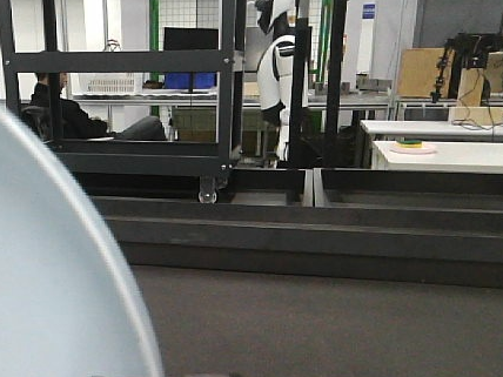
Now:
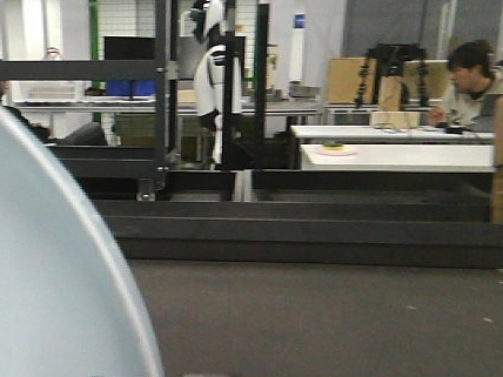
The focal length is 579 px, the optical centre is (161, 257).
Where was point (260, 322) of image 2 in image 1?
[346, 353]
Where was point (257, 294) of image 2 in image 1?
[340, 317]
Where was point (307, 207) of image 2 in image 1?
[392, 214]
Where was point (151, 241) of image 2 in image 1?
[216, 250]
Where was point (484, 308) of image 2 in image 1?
out of view
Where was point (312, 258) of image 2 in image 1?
[401, 276]
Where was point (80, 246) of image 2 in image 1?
moved
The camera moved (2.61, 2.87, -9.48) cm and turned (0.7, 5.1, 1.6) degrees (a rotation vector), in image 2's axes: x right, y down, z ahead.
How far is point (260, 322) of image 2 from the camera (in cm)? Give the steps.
In image 1: (346, 353)
Lens distortion: small
Corrected for the turn = (346, 353) rotated by (-0.7, -5.1, -1.6) degrees = (294, 353)
Disparity in x = 294 - 260 = 34 px
Pixels from centre = 294 - 161 = 133 px
Depth = (focal length · move right - pixels from centre · move ahead) / disparity = (579 · 2.61 - 133 · (-9.48)) / 34 = (1511.19 - (-1260.84)) / 34 = 2772.03 / 34 = 81.5 cm
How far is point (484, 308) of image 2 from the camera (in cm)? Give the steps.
In image 1: out of view, so can't triangulate
Estimated depth ≈ 85.6 cm
